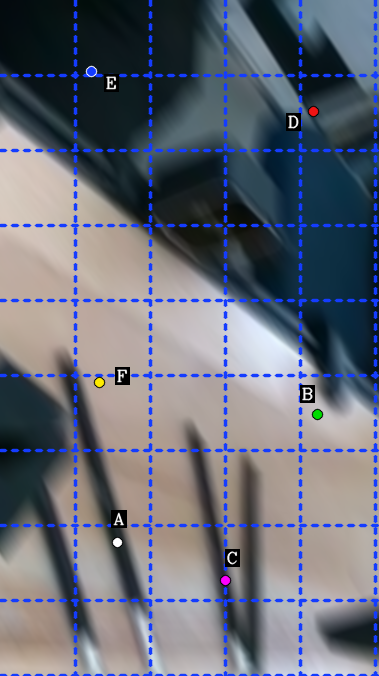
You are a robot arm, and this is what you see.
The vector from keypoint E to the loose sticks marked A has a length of 349 mm.
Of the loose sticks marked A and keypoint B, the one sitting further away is keypoint B.
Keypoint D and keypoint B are 2237 mm apart.
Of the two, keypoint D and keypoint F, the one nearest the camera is keypoint F.
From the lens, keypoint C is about 309 mm away.
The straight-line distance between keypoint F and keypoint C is 121 mm.
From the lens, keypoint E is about 470 mm away.
